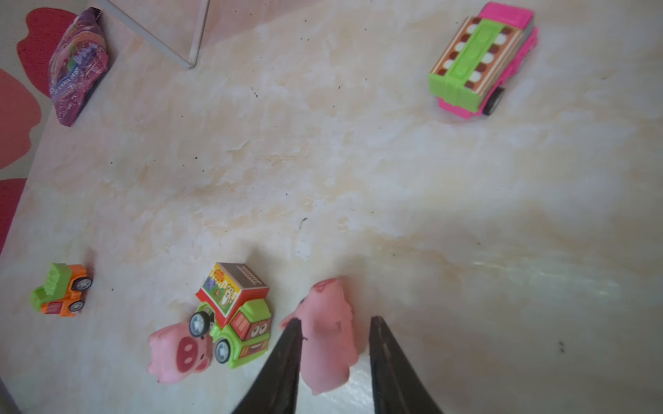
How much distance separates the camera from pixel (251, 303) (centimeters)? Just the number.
13.9
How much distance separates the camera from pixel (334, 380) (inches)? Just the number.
4.1
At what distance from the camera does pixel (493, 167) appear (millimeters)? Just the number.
116
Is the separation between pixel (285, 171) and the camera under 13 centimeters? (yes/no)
No
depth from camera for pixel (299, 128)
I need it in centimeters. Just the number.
17.3
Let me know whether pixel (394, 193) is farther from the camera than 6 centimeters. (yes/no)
Yes
